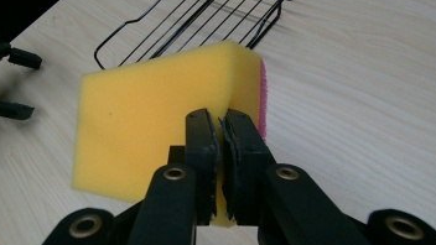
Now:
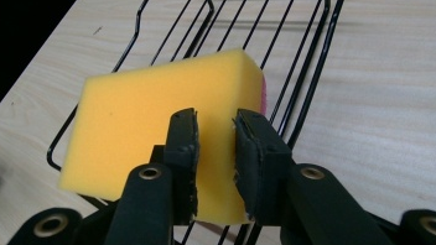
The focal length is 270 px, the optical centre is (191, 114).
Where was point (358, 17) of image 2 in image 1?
[291, 25]
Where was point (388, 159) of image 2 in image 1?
[271, 98]
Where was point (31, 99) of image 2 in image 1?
[70, 18]
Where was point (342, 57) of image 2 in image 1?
[273, 45]
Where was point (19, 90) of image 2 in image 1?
[60, 9]
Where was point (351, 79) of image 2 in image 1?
[272, 58]
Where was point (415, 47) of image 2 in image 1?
[308, 50]
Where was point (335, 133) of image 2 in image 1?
hidden
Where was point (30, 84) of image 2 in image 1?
[70, 7]
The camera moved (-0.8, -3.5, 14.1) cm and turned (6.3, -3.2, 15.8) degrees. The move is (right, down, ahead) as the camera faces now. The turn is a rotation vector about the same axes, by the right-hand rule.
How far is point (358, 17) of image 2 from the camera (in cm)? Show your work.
In image 1: (291, 25)
Lens distortion: small
With the camera's turn undone = (291, 25) rotated by (-6.3, 3.2, -15.8) degrees = (281, 30)
Disparity in x = 281 − 358 = -77 px
Pixels from centre = 281 − 191 = 90 px
Depth = (focal length × move right − pixels from centre × move ahead) ÷ disparity = (270 × (-0.8) − 90 × 14.1) ÷ (-77) = (-216 − 1269) ÷ (-77) = -1485 ÷ (-77) = 19.3 cm
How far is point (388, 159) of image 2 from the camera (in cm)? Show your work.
In image 1: (271, 98)
Lens distortion: small
With the camera's turn undone = (271, 98) rotated by (-6.3, 3.2, -15.8) degrees = (284, 104)
Disparity in x = 284 − 388 = -104 px
Pixels from centre = 284 − 191 = 93 px
Depth = (focal length × move right − pixels from centre × move ahead) ÷ disparity = (270 × (-0.8) − 93 × 14.1) ÷ (-104) = (-216 − 1311.3) ÷ (-104) = -1527.3 ÷ (-104) = 14.7 cm
